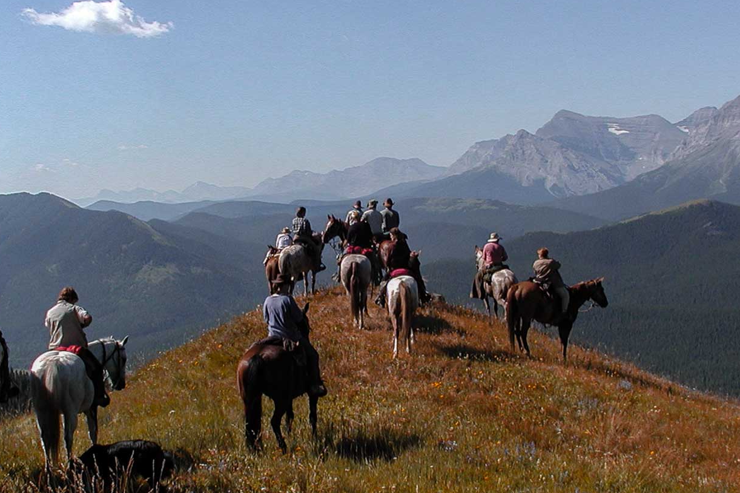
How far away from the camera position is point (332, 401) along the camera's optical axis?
13.3 metres

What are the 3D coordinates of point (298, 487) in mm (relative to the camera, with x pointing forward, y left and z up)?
(7695, 872, -2953)

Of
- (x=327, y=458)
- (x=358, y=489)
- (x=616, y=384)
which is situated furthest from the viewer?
(x=616, y=384)

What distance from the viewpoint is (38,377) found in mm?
9345

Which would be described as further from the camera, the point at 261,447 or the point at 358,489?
the point at 261,447

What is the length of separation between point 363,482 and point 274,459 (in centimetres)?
181

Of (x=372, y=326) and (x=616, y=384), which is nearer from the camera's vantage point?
(x=616, y=384)

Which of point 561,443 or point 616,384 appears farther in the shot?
point 616,384

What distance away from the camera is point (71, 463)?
27.4 feet

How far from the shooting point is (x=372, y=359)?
16546 millimetres

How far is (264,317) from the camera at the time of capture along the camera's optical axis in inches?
425

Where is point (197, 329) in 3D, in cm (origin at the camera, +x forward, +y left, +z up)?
(2769, 756, -364)

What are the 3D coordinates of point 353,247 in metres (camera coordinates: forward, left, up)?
(20.36, 0.54, -0.04)

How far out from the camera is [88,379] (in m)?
9.93

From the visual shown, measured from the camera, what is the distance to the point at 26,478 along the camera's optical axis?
28.6ft

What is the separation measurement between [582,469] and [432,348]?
28.8 ft

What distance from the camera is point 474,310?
1075 inches

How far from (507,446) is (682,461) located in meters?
3.17

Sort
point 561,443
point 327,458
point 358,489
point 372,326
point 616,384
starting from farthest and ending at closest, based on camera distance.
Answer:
point 372,326, point 616,384, point 561,443, point 327,458, point 358,489

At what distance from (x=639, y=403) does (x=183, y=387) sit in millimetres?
11003

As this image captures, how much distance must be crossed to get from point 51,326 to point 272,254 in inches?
565

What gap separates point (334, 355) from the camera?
16.9 m

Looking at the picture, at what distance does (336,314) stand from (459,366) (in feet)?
22.0
